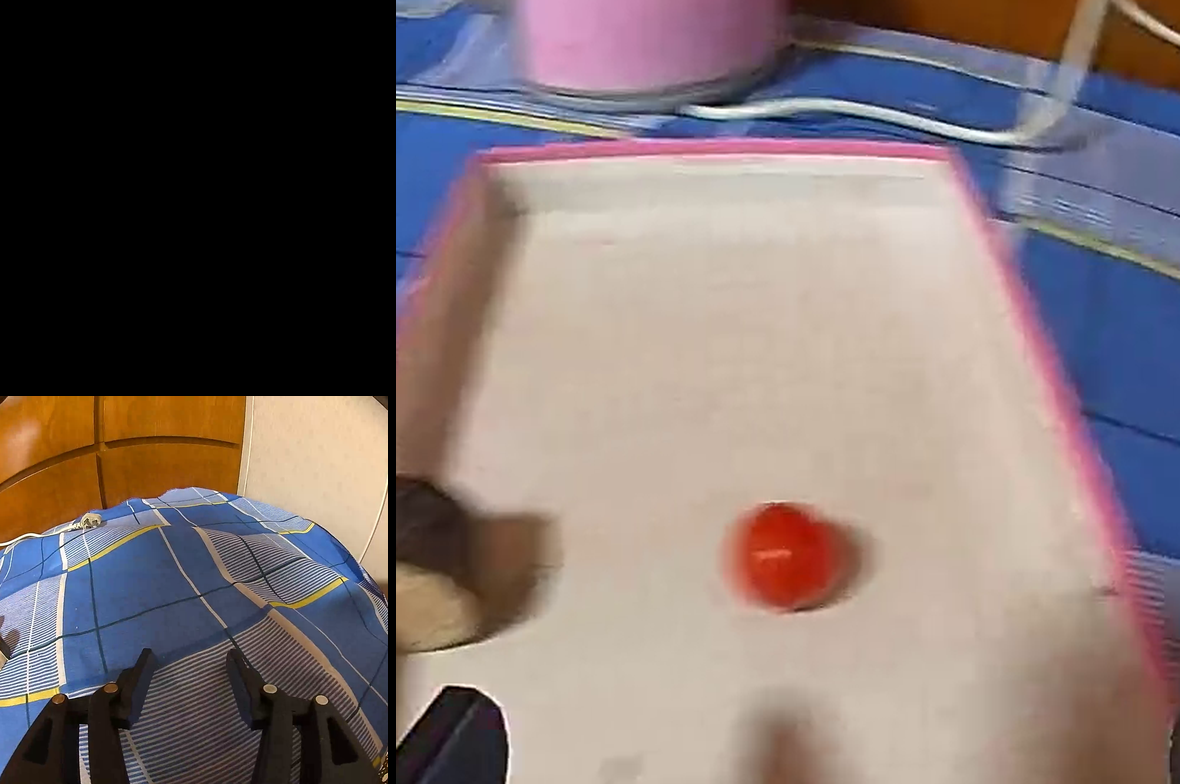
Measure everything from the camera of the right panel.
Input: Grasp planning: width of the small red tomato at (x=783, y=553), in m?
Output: 0.026 meters
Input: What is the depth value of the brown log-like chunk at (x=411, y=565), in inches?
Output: 6.9 inches
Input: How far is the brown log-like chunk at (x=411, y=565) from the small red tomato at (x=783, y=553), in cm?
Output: 8.5 centimeters
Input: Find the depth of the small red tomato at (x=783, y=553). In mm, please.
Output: 201 millimeters
